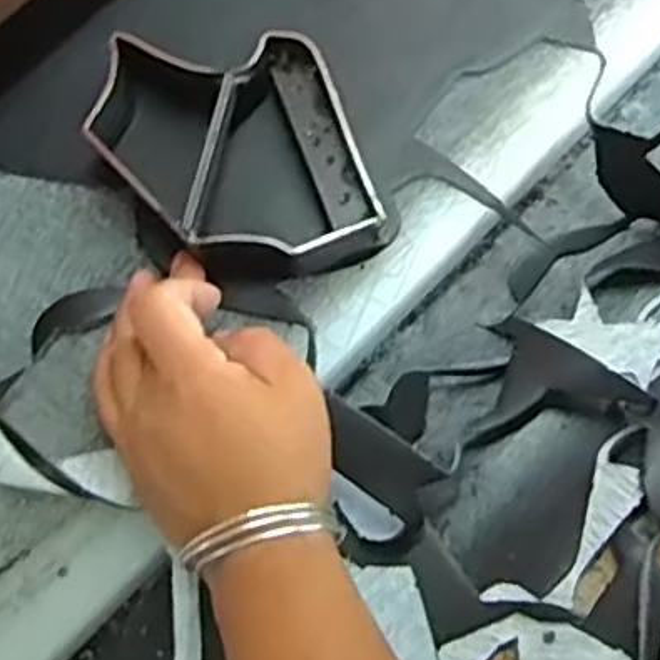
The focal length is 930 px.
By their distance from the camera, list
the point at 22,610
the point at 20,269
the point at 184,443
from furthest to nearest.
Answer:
the point at 20,269, the point at 22,610, the point at 184,443

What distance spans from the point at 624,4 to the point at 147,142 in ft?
0.82

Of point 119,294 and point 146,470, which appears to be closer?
point 146,470

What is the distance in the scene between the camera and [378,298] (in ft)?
1.42

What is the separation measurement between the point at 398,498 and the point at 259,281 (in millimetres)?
120

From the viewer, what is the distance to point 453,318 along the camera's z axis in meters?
0.46

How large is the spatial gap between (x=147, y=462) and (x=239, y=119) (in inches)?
6.73

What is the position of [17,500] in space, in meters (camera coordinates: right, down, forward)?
(-0.138, 0.075, 0.417)

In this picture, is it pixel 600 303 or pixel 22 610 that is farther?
pixel 600 303

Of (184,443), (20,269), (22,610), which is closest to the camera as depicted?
(184,443)

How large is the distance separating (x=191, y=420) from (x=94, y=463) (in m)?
0.07

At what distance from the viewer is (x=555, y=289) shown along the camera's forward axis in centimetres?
46.0

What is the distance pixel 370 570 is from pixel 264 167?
19.3 cm

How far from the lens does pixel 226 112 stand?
1.423 ft

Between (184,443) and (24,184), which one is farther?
(24,184)

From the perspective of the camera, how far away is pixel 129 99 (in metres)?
0.47

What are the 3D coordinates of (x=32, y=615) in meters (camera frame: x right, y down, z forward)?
(-0.128, 0.123, 0.404)

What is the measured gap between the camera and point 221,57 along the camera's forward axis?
0.47 m

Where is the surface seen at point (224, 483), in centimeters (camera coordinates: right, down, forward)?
(-4.1, 6.0, 36.4)

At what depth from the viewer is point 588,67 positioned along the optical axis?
0.46 m

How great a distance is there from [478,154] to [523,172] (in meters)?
0.02

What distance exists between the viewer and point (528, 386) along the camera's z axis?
0.43 meters

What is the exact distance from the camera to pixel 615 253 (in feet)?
1.52
